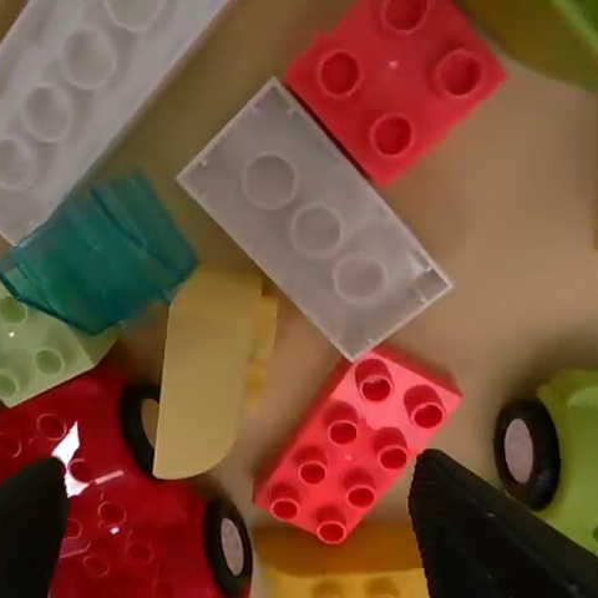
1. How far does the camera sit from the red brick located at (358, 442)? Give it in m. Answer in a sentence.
The range from the camera to the red brick located at (358, 442) is 0.139 m.
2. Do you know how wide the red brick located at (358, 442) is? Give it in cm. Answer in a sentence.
The real-world width of the red brick located at (358, 442) is close to 3.2 cm.
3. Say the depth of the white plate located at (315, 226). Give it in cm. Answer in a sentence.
The distance between the lens and the white plate located at (315, 226) is 11.7 cm.
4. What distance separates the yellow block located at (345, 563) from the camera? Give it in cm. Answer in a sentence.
The yellow block located at (345, 563) appears at a camera distance of 15.0 cm.
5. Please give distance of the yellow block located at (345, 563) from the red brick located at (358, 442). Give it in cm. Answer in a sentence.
Going straight from the yellow block located at (345, 563) to the red brick located at (358, 442) covers 4.2 cm.
